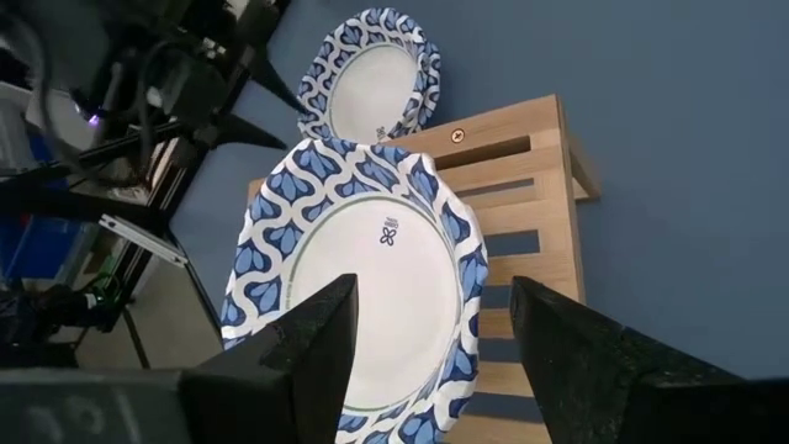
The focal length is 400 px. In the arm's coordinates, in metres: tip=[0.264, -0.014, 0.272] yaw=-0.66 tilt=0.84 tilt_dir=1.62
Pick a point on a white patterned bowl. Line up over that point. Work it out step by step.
White patterned bowl: at (358, 211)
Going straight down, the gripper lands at: (612, 314)
Gap right in the picture ≈ -0.089 m
Gap up in the picture ≈ 0.053 m
Picture right, in the arm's axes = (cos(yaw), sin(yaw)) = (cos(-0.66), sin(-0.66)) = (0.790, -0.613)
Picture up, in the arm's axes = (-sin(yaw), cos(yaw)) = (0.613, 0.790)
Move = gap right * picture right + gap up * picture up = -0.089 * (0.790, -0.613) + 0.053 * (0.613, 0.790) = (-0.038, 0.096) m
Goal = tip + move = (0.264, -0.014) + (-0.038, 0.096) = (0.226, 0.082) m
Distance to move = sqrt((-0.038)^2 + 0.096^2) = 0.103 m
Lined up to begin with (within 0.02 m)? 0.103 >= 0.02, so no
